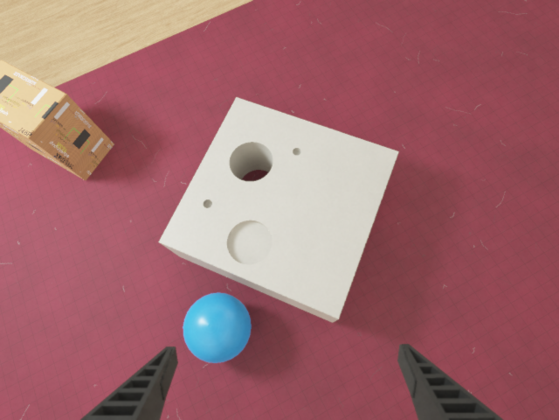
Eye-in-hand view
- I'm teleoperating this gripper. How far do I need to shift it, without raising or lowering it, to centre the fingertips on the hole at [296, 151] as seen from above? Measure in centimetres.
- 16.5 cm
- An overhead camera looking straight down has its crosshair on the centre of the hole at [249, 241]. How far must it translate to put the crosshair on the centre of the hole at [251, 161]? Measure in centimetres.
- 7.4 cm
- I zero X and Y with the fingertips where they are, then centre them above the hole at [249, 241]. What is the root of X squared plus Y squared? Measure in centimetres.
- 8.9 cm
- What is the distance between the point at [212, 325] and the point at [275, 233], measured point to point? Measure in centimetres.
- 8.8 cm
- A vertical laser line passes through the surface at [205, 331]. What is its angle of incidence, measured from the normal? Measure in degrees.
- 11°
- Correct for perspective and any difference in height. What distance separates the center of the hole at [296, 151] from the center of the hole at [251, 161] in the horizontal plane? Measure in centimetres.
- 4.2 cm
